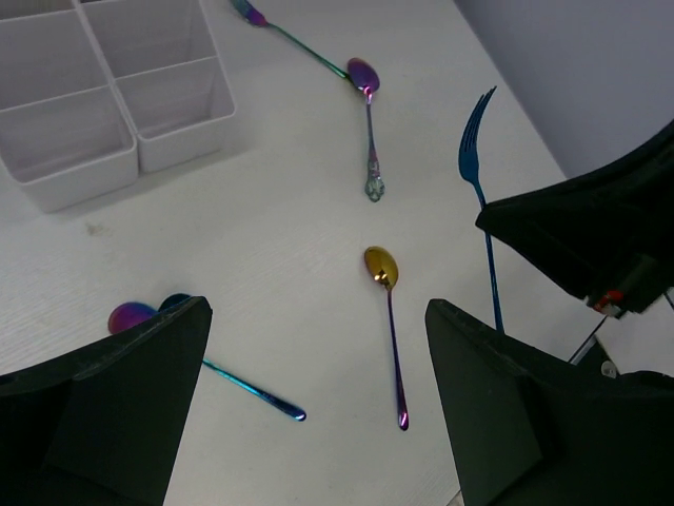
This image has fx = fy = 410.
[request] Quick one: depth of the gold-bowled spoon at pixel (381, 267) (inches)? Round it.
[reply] That's 18 in.
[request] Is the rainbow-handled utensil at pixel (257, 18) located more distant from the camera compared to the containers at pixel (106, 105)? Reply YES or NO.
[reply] YES.
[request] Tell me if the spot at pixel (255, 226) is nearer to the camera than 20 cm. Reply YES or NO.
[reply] NO.
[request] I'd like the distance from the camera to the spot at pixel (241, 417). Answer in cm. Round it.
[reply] Somewhere near 39 cm.
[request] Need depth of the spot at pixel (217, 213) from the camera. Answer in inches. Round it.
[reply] Roughly 17 in from the viewpoint.
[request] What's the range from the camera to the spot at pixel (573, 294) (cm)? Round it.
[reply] The spot at pixel (573, 294) sits about 24 cm away.
